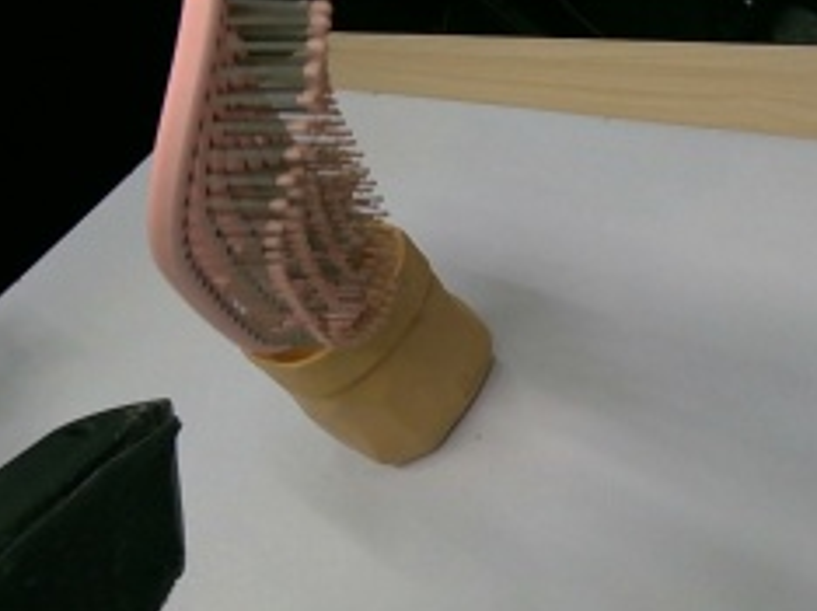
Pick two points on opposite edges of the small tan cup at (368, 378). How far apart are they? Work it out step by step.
Physical size ≈ 7.4 cm
Edges: (320, 423), (455, 298)
Size in pixels = √((455 − 320)² + (423 − 298)²) = 184 px
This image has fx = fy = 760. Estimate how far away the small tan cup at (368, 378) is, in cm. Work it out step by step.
Distance = focal length × physical size ÷ size in pixels = 760 × 7.4 ÷ 184 = 30.6 cm
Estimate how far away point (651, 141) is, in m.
0.392
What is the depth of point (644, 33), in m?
1.477
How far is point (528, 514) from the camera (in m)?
0.288
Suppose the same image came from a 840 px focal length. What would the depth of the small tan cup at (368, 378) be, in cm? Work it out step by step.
Distance = focal length × physical size ÷ size in pixels = 840 × 7.4 ÷ 184 = 33.8 cm
